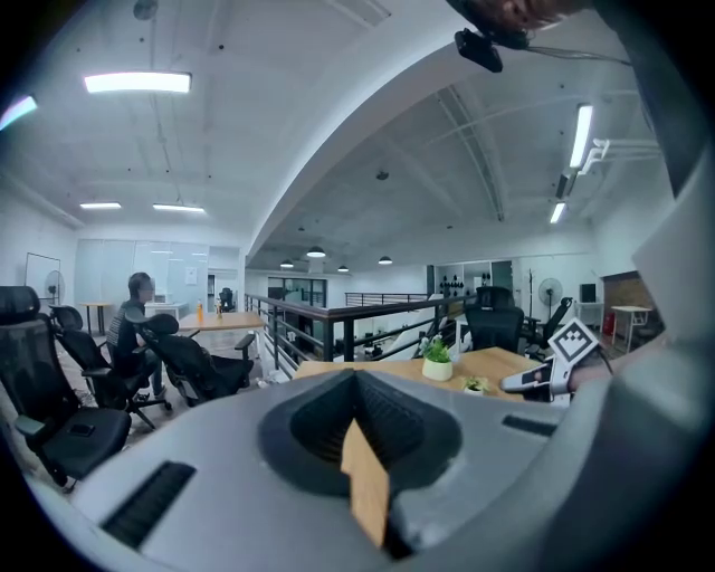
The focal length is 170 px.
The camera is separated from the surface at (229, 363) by 116.7 cm.
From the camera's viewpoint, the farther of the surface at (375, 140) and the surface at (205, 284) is the surface at (205, 284).
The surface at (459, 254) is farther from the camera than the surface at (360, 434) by 451.3 cm.
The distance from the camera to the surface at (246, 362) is 110.1 cm.
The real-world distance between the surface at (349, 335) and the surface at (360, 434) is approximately 70.1 cm.
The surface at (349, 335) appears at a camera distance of 104.8 cm.
